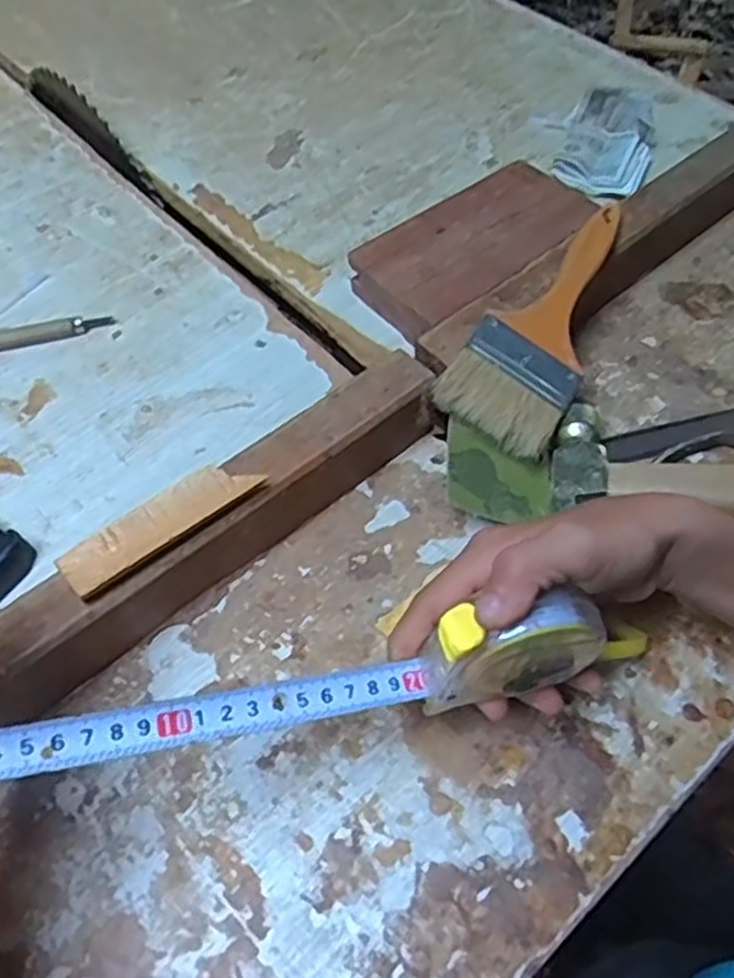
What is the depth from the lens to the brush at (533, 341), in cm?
47.8
